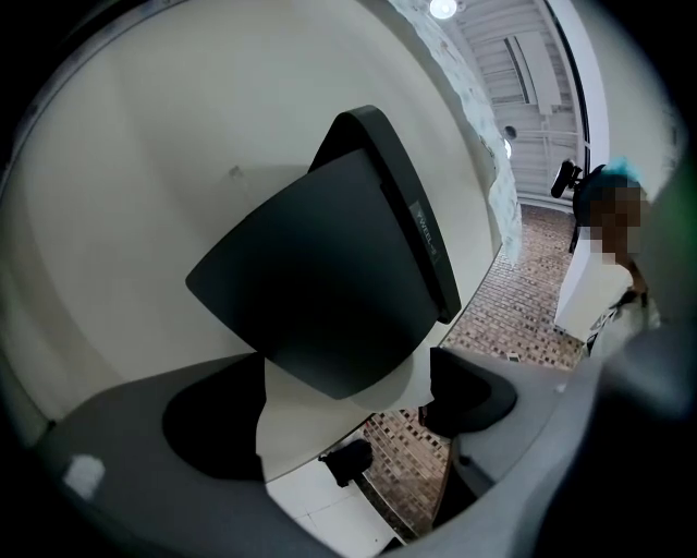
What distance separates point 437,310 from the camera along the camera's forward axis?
11.3 centimetres

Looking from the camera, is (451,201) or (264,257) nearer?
(264,257)

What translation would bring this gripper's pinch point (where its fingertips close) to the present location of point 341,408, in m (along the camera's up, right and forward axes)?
(-0.172, -0.021, 0.126)

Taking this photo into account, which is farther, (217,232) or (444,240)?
(444,240)

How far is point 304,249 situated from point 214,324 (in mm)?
151

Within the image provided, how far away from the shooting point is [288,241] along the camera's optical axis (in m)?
0.062

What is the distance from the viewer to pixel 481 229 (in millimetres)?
335

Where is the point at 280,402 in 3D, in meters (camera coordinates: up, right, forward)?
(-0.175, -0.095, 0.184)

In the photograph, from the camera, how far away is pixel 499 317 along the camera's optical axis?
4.777ft

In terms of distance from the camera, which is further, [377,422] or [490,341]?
[377,422]

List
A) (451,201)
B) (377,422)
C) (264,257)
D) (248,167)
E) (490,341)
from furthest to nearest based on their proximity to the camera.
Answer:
(377,422), (490,341), (451,201), (248,167), (264,257)

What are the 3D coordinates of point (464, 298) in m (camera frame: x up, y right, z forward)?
(-0.052, 0.277, 0.345)

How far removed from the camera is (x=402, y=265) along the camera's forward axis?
0.090 metres

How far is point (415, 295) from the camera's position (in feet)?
0.327

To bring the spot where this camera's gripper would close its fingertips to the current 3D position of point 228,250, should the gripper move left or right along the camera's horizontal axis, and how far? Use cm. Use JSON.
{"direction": "left", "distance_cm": 5.4}

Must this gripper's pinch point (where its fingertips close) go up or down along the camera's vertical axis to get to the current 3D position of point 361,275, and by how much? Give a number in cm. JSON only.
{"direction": "up", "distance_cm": 5.4}

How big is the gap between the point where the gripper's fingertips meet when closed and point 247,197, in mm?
165

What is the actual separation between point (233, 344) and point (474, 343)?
2078mm

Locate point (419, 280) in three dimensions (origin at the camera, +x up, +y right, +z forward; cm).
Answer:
(-0.3, 4.5, 9.9)

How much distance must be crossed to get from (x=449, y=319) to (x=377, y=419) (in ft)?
7.216

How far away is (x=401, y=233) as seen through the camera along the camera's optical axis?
3.35 inches

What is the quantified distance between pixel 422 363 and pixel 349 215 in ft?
0.468

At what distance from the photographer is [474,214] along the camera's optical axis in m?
0.307

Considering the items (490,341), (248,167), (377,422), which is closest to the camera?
(248,167)

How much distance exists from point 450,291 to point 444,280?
0.044ft

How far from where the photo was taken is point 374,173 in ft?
0.232
